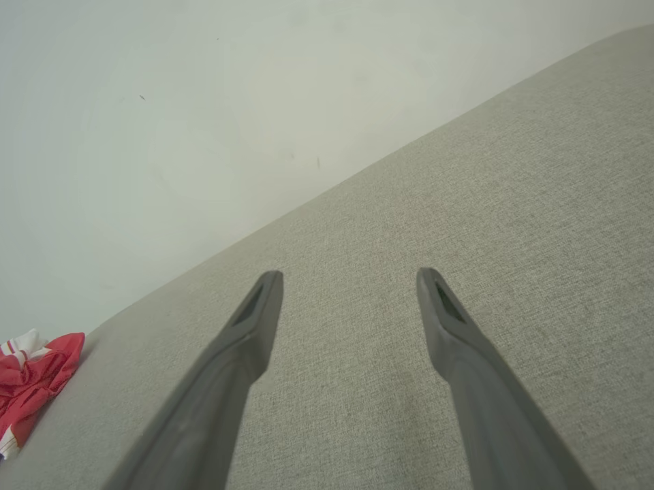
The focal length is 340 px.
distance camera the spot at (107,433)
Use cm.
30.0 centimetres
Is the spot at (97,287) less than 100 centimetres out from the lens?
yes
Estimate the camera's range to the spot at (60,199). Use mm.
707 millimetres
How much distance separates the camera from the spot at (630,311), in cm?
13.3 centimetres
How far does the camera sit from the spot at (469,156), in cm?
30.0 centimetres
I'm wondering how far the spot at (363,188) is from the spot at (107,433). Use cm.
34.6 centimetres
